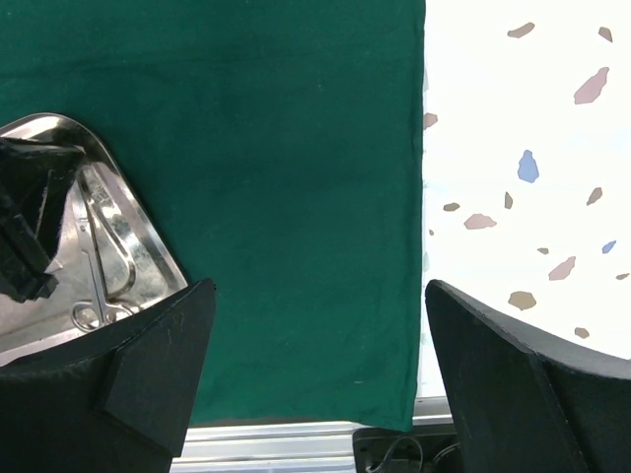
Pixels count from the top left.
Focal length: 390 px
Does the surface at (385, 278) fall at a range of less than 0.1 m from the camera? no
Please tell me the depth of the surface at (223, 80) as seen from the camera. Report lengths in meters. 0.224 m
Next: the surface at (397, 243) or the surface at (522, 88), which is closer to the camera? the surface at (522, 88)
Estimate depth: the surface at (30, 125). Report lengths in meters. 0.234 m
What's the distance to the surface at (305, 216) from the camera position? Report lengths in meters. 0.258 m
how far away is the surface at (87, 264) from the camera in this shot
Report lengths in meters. 0.279 m
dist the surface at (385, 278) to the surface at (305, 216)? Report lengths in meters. 0.074 m
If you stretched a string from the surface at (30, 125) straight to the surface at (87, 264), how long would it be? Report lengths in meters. 0.099 m
